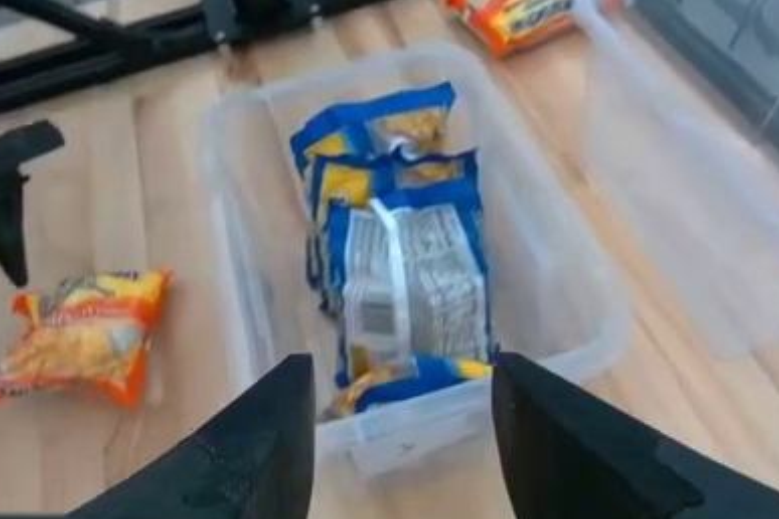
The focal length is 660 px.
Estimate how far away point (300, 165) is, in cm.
44.8
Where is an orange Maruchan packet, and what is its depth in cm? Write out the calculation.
Location: (79, 351)
Edge pixels: (75, 386), (77, 277)
Size in the image = sqrt((77 - 75)^2 + (386 - 277)^2) = 109 px
Real size ≈ 8.3 cm
Distance from the camera = focal length * real size / size in the image = 660 * 8.3 / 109 = 50.3 cm
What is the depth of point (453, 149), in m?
0.437
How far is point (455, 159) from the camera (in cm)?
41.8
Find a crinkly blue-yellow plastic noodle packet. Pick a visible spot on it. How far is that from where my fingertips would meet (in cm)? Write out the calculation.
Where the fingertips would meet: at (412, 378), depth ≈ 10.9 cm
Crinkly blue-yellow plastic noodle packet: at (405, 244), depth ≈ 40.2 cm
Ahead = object depth - fingertip depth = 40.2 - 10.9 = 29.3 cm
Right of the fingertips ≈ 2.4 cm
Down from the fingertips ≈ -3.2 cm
Total distance = sqrt(ahead^2 + right^2 + down^2) = sqrt(29.3^2 + 2.4^2 + (-3.2)^2) = 29.6 cm
